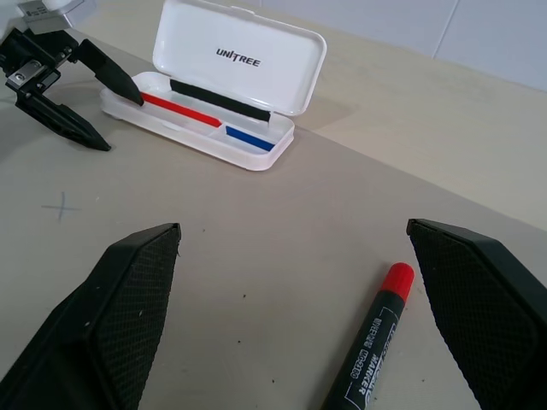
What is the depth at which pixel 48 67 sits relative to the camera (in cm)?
29.6

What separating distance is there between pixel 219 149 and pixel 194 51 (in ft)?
0.51

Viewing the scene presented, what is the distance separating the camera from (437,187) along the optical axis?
12.80 inches

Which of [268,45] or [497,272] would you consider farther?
[268,45]

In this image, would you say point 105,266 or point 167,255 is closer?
point 105,266

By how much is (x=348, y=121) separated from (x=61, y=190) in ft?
1.02

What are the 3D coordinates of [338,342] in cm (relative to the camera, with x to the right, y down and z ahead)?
(4.2, 8.4, 20.4)

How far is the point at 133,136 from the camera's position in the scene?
0.35 metres

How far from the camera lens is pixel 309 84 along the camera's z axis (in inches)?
13.62

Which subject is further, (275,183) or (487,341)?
(275,183)

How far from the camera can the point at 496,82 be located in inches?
21.13

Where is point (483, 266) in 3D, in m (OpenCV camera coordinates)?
(0.044, 0.013, 0.069)

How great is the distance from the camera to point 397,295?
0.699 ft

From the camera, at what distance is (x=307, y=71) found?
0.35 m

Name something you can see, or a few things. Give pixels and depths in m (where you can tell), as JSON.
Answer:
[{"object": "red marker", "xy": [369, 342], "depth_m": 0.189}, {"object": "white pencil case", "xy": [232, 85], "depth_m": 0.383}, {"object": "table", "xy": [257, 257]}]

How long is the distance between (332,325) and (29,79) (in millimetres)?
317

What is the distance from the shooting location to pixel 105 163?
1.016ft

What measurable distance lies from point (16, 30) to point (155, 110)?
13.2 cm
